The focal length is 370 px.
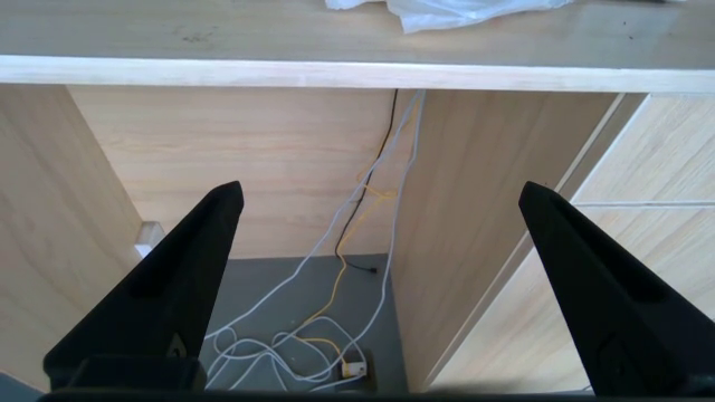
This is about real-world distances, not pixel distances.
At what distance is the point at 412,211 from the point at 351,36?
0.74 metres

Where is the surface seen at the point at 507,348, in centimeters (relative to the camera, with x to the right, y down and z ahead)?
(28.9, 27.4, 72.7)

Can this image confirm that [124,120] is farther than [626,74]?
Yes

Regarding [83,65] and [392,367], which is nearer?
[83,65]

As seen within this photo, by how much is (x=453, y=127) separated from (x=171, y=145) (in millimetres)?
697

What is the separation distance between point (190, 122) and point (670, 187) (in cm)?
91.5

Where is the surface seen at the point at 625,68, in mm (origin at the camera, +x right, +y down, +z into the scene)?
(194, -104, 272)

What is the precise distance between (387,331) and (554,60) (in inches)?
40.96

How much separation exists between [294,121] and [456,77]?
26.94 inches

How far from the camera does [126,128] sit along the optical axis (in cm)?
89.1

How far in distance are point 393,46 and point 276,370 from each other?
1.05 meters

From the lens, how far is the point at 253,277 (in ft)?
4.18

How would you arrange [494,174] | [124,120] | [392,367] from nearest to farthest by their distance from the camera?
[494,174], [124,120], [392,367]

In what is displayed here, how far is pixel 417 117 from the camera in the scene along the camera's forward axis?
0.86m

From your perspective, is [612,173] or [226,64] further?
[612,173]

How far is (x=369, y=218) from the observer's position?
1204 millimetres

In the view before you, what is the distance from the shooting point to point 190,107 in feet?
2.84

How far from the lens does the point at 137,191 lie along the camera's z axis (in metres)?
1.04

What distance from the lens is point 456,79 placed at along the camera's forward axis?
0.933ft

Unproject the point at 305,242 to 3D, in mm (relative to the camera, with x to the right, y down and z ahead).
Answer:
(-187, 117, 1276)

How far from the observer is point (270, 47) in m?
0.28

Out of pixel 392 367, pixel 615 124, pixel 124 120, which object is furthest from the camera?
pixel 392 367

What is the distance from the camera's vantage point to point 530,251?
0.48 metres
